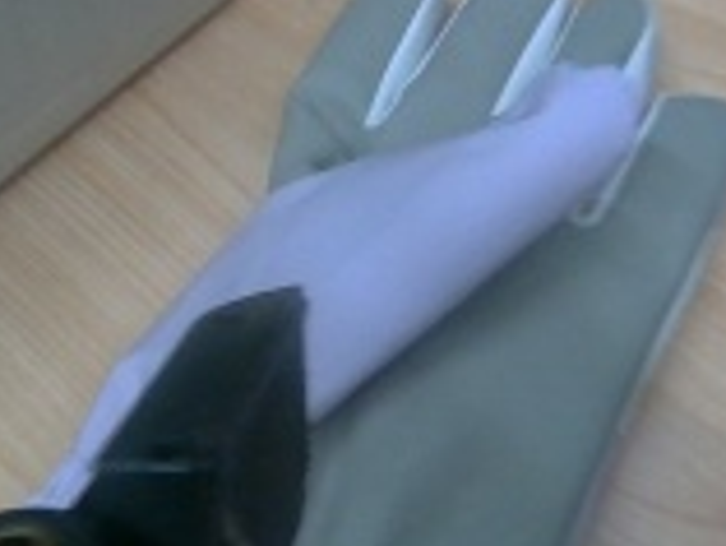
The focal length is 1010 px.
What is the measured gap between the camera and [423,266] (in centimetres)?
20.1

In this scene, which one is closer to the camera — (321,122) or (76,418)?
(76,418)

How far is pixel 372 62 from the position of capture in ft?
0.858

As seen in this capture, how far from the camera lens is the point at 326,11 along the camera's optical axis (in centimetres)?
30.4

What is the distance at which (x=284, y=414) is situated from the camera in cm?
8.9

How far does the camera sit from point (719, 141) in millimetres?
246

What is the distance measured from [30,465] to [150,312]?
0.045 m

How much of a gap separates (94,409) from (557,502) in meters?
0.102

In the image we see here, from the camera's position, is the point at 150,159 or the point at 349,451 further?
the point at 150,159

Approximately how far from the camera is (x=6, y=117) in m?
0.257

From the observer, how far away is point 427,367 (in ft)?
0.676

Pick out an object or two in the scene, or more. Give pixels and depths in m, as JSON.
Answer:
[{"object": "gloves", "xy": [464, 441], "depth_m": 0.196}]

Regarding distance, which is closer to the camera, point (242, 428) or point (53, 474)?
point (242, 428)

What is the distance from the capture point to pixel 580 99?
21.1cm

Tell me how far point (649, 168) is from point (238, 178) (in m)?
0.106

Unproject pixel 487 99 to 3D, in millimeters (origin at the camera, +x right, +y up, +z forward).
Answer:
(32, 43, 252)

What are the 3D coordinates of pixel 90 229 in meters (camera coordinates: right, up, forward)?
(-0.069, 0.011, 0.264)

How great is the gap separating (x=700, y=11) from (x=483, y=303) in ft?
0.452
